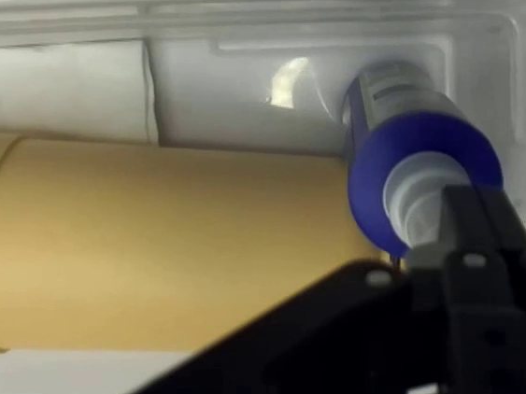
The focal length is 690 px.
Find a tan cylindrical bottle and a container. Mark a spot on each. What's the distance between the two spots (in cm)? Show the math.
Tan cylindrical bottle: pixel (31, 244), depth ~ 26.6 cm
Container: pixel (263, 45), depth ~ 34.5 cm
Difference in the image plane ~ 12.1 cm
Depth difference = 34.5 - 26.6 = 7.9 cm
Straight-line distance = sqrt(difference in the image plane**2 + depth difference**2) = sqrt(12.1**2 + 7.9**2) = 14.5 cm
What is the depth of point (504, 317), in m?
0.10
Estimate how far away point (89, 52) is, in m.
0.33
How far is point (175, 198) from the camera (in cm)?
28.0
